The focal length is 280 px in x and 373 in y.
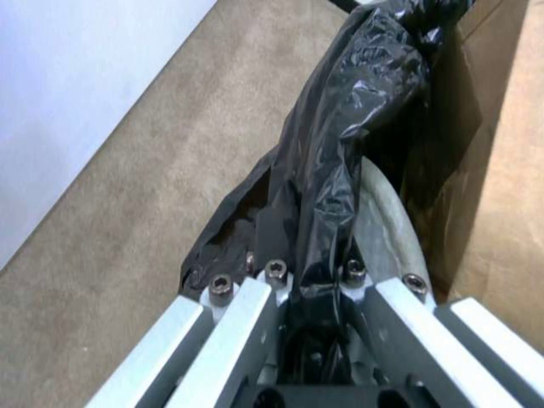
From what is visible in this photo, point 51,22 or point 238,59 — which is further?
point 238,59

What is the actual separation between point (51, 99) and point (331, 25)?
3.362ft

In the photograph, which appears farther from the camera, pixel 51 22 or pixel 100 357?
pixel 100 357

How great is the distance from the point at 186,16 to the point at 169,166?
1.097ft

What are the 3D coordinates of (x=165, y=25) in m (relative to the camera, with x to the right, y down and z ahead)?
(-0.253, -0.313, 0.647)

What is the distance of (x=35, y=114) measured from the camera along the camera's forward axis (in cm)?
38.6

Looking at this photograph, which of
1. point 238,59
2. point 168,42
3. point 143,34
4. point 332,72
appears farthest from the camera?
point 238,59

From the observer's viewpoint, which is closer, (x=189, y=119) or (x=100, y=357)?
(x=100, y=357)

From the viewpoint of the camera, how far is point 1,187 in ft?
1.221

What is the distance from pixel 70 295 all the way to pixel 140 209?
16.1 centimetres

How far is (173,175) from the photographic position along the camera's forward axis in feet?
2.030

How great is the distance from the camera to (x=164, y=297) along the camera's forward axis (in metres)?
0.506

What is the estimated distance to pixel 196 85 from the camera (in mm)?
751

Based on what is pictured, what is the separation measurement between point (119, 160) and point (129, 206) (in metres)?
0.090

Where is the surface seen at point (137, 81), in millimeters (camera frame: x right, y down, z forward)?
(-305, -205, 623)

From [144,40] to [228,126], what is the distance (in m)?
0.238

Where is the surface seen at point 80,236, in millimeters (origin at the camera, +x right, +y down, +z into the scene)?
(-353, 46, 504)

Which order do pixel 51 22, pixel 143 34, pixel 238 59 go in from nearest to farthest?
pixel 51 22 < pixel 143 34 < pixel 238 59

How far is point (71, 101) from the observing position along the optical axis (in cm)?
44.5

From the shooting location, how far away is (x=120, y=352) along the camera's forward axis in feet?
1.483

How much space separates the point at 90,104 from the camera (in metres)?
0.493

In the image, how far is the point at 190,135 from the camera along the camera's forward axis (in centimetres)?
67.8

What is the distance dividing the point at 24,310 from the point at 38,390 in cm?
9.8
